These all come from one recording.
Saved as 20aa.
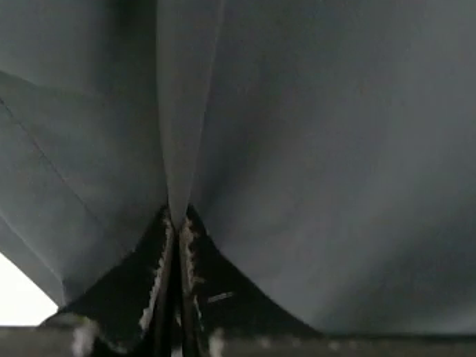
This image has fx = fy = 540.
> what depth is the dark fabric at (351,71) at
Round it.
~15 cm
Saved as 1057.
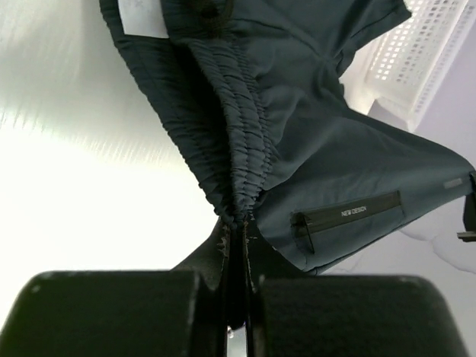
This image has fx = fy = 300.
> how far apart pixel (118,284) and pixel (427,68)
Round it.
~60 cm
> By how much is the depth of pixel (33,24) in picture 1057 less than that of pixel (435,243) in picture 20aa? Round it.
4 cm
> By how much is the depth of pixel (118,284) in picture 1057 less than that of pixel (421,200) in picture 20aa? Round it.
14 cm
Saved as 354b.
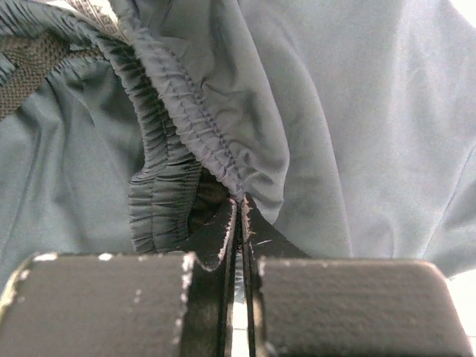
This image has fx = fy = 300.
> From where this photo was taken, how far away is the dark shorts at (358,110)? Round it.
~17 cm
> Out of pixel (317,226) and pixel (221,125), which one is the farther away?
Pixel (317,226)
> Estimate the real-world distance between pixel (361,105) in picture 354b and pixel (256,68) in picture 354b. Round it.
~7 cm
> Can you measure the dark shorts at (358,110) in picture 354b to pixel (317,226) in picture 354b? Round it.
~7 cm
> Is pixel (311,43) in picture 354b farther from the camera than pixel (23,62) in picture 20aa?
Yes
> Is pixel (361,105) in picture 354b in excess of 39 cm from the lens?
No
